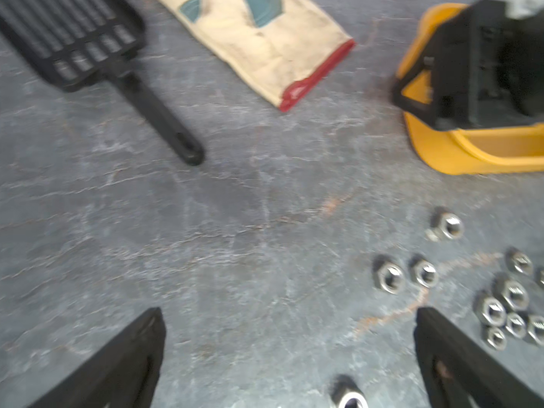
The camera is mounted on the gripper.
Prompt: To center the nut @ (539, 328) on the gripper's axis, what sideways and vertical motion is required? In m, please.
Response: right by 0.238 m, then down by 0.143 m

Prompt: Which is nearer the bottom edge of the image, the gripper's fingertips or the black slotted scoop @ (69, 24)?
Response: the gripper's fingertips

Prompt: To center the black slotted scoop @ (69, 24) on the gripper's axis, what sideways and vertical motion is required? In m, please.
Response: left by 0.211 m, then up by 0.097 m

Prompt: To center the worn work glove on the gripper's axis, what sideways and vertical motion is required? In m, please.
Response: left by 0.046 m, then up by 0.111 m

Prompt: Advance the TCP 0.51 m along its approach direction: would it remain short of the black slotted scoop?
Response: no

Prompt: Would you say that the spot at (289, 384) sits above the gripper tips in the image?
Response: no

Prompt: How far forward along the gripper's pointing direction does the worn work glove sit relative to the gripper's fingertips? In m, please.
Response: 0.258 m

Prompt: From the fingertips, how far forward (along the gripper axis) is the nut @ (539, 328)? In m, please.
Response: 0.092 m

